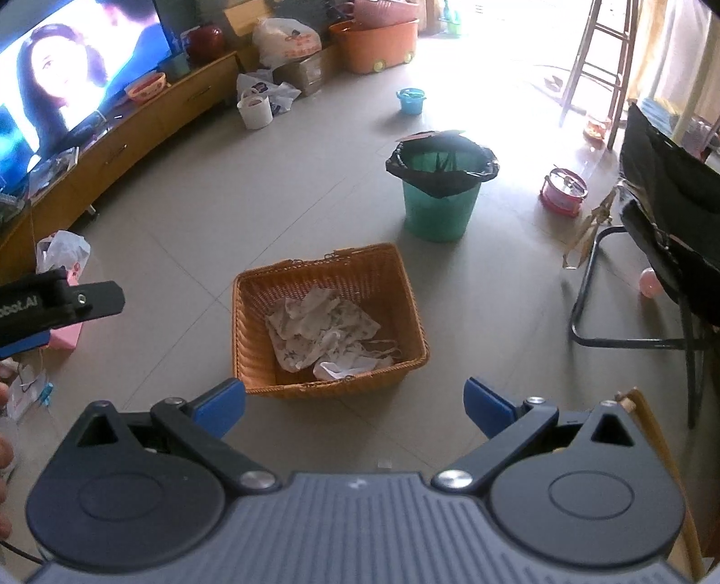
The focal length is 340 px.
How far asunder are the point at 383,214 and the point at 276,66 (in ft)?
3.978

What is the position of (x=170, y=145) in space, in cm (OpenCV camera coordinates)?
(-110.2, -86.5, 161.4)

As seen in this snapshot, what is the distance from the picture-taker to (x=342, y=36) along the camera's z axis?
1571mm

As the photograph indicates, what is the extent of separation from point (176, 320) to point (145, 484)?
3.587ft

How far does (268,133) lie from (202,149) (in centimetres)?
37.4

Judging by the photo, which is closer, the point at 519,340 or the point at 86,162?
the point at 519,340

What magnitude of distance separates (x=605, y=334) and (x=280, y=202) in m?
1.196

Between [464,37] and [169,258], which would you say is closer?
[169,258]

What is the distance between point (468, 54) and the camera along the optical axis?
6.303ft

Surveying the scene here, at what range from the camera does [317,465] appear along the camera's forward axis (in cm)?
72.0

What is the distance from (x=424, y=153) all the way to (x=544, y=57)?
7.182 ft

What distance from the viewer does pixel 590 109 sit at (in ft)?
4.474

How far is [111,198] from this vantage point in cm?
144.0

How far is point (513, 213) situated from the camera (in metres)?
1.074

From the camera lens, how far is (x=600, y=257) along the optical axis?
36.80 inches

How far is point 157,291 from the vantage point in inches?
41.68

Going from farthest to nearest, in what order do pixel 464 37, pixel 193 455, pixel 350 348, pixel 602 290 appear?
pixel 464 37
pixel 602 290
pixel 350 348
pixel 193 455

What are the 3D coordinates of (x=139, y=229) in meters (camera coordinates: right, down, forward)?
(-0.984, -0.289, 1.257)

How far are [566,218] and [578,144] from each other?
2.033 ft

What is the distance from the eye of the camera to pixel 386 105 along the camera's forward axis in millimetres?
1533

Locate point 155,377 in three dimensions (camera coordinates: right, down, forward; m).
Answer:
(-0.631, 0.260, 0.880)

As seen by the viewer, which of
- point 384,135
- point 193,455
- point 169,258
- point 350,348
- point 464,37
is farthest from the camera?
point 464,37
